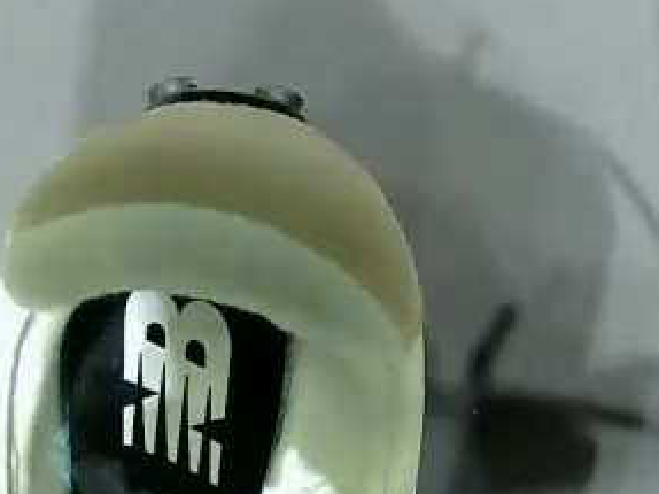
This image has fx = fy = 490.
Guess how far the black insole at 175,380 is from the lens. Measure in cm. 11.5 centimeters.
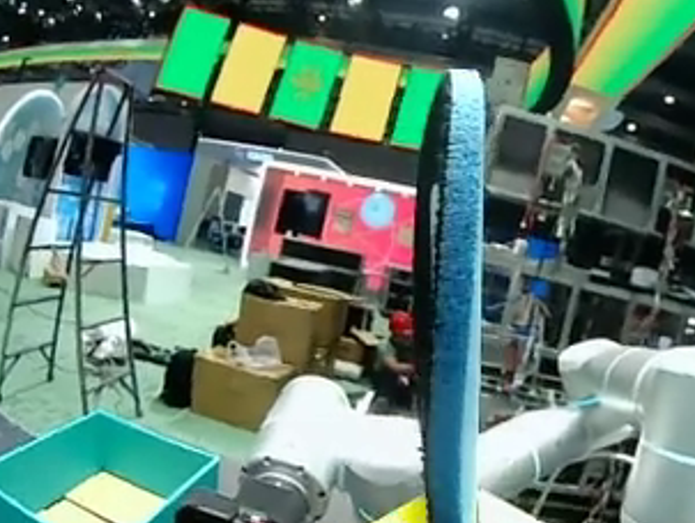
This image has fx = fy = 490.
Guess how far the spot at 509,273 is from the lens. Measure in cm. 231.3 centimeters.
